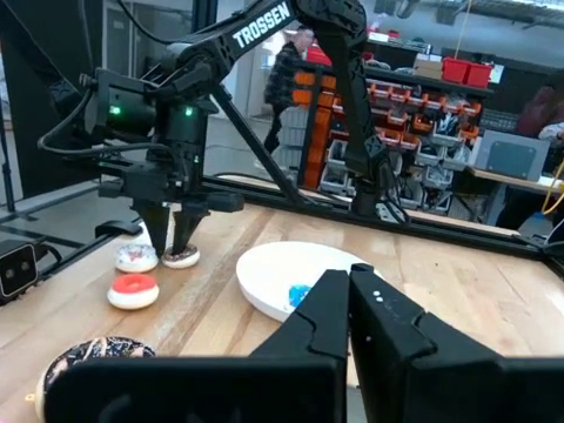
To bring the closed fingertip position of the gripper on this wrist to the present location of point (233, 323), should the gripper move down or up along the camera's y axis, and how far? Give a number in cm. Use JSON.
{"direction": "down", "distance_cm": 9.9}

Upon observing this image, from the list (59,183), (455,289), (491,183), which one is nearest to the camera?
(455,289)

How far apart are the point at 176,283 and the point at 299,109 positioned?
2243 millimetres

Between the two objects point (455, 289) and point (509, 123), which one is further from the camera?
point (509, 123)

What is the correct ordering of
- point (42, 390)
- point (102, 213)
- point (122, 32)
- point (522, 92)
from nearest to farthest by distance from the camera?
point (42, 390) → point (102, 213) → point (522, 92) → point (122, 32)

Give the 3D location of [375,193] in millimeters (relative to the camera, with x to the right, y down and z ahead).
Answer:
(184, -36, 734)

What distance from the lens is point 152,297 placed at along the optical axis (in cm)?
41.1

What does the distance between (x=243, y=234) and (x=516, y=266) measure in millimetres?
495

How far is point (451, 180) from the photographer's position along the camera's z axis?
208.7cm

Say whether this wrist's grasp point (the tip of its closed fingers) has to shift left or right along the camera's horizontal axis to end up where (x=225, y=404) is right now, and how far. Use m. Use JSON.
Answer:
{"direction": "left", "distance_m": 0.024}

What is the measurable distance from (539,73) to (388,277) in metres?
3.98

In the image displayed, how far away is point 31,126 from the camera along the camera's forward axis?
245.6 cm

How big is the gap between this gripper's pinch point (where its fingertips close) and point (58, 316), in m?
0.37

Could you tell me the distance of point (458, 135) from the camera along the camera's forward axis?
207.6 cm

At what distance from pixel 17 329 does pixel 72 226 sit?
2248 mm

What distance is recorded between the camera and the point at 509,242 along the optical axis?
2.370ft

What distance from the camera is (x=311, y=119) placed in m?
2.48

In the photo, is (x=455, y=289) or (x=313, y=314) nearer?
(x=313, y=314)

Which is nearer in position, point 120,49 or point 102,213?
point 102,213

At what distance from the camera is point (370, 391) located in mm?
77

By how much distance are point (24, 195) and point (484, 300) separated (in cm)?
277.7

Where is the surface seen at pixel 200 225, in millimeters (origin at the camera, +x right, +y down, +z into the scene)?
(-133, 22, 639)

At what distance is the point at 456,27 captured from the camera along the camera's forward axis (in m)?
4.11

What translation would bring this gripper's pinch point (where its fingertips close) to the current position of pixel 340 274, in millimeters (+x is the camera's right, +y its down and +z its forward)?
(-4, -3, -12)

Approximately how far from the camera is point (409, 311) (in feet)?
0.23

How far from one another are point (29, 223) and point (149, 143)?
227.3 centimetres

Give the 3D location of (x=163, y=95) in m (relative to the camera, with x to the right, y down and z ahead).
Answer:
(-0.135, -0.134, 0.448)
